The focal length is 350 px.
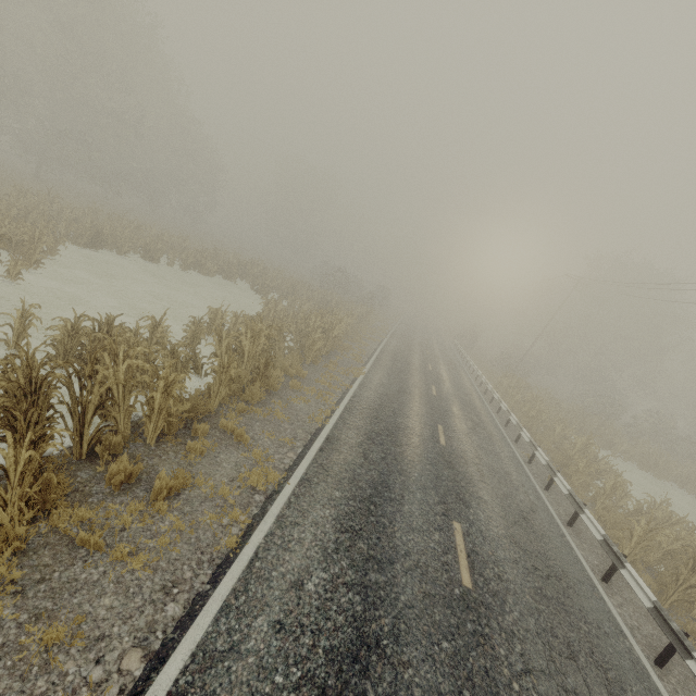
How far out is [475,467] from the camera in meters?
11.2

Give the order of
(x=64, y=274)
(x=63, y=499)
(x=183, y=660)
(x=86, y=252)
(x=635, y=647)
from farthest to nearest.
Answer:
(x=86, y=252) → (x=64, y=274) → (x=635, y=647) → (x=63, y=499) → (x=183, y=660)

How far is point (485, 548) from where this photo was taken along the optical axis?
24.2ft

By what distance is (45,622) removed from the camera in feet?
11.9

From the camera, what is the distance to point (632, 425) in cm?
3006

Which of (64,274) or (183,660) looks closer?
(183,660)

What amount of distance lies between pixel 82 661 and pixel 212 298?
66.3 ft

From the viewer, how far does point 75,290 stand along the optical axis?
1407cm

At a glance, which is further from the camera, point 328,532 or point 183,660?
point 328,532

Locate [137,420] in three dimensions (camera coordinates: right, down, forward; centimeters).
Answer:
(-449, 154, 742)

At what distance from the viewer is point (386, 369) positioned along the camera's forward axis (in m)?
18.7

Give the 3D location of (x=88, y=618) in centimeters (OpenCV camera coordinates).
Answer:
(-285, 297, 382)

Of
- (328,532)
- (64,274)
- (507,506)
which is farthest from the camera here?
(64,274)

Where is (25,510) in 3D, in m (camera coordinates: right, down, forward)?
(-3.83, 1.93, 4.13)

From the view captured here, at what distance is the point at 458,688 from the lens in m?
4.43

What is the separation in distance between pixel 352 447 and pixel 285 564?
14.0ft

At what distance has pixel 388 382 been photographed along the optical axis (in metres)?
16.4

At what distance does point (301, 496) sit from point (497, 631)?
384 centimetres

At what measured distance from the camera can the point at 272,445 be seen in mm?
8258

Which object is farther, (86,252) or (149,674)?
(86,252)
